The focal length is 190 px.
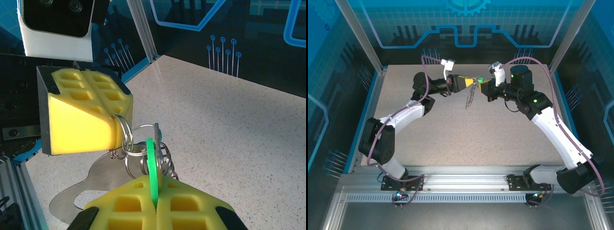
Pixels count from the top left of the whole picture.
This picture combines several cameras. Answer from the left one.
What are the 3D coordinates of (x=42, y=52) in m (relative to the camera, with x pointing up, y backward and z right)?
(0.048, -0.139, -0.083)

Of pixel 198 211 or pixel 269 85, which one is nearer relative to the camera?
pixel 198 211

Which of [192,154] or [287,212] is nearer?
[287,212]

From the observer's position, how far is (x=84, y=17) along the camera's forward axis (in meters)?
0.139

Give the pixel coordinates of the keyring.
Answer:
(125, 129)

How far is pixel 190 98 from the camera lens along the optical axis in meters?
0.625

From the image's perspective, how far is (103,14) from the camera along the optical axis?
14.7cm

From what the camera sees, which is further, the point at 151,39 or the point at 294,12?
the point at 151,39

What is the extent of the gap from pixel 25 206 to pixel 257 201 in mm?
605

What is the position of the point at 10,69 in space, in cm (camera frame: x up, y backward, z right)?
(3.1, -12.2, -9.5)

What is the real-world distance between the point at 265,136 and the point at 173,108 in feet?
0.900

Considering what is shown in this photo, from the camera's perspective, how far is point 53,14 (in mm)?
130

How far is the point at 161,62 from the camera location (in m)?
0.820

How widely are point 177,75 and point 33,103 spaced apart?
635mm

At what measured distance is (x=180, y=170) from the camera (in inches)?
18.50

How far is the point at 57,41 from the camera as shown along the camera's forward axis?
0.458 feet

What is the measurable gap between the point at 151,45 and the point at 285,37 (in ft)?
1.805

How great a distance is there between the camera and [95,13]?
0.468 ft
